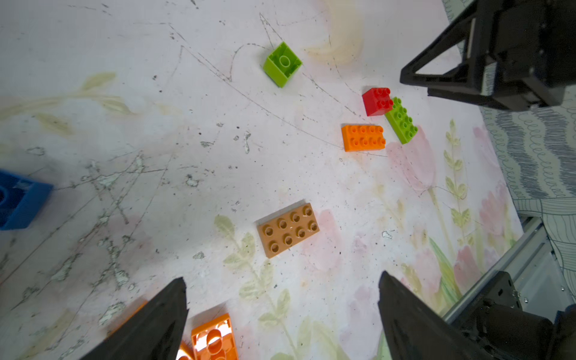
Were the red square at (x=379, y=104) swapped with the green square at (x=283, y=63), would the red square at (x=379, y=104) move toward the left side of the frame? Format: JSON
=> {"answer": "yes"}
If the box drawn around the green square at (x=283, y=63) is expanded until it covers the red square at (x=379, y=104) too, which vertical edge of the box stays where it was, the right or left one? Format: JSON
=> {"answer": "left"}
